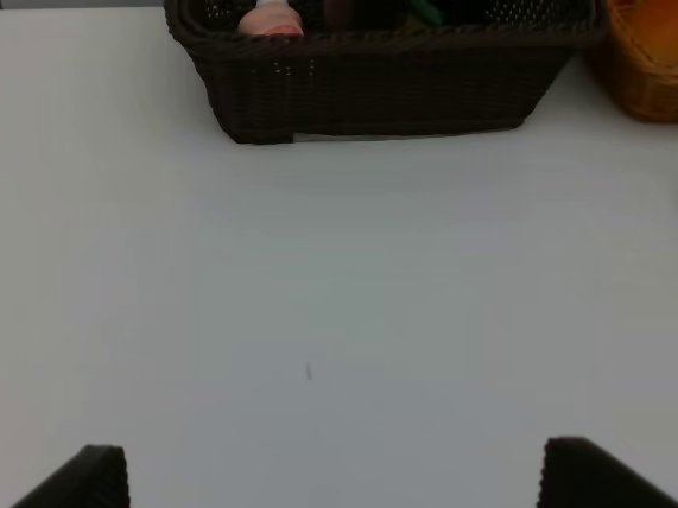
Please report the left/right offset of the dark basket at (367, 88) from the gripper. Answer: Right 3.7 cm
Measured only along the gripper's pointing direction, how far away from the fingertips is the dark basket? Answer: 42.4 cm
